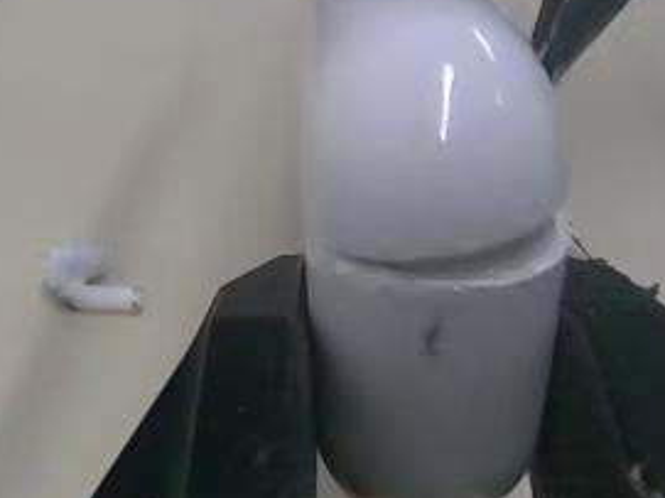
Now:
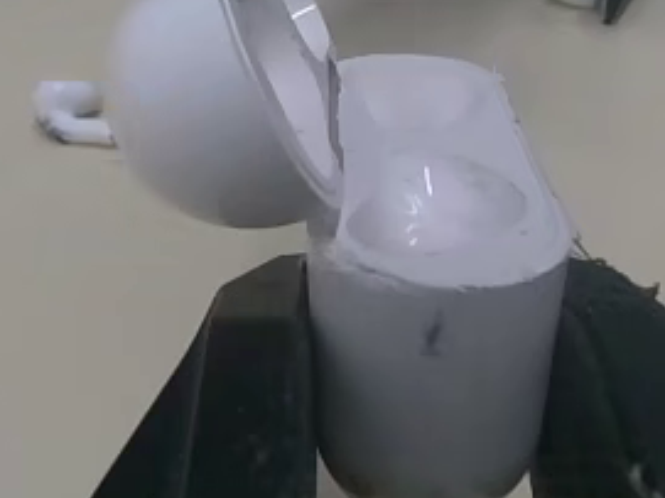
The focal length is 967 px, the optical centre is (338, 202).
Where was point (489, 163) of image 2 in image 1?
moved
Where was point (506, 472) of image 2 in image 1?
on the gripper
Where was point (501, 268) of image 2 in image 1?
moved
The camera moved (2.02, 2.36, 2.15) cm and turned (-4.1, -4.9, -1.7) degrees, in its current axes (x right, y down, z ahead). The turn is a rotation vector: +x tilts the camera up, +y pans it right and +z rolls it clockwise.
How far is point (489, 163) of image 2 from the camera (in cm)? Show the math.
Match in image 1: it moved, so can't triangulate
Depth ≈ 8.1 cm
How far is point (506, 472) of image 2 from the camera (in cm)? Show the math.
Match in image 1: it moves with the camera, so can't triangulate
Depth ≈ 7.8 cm
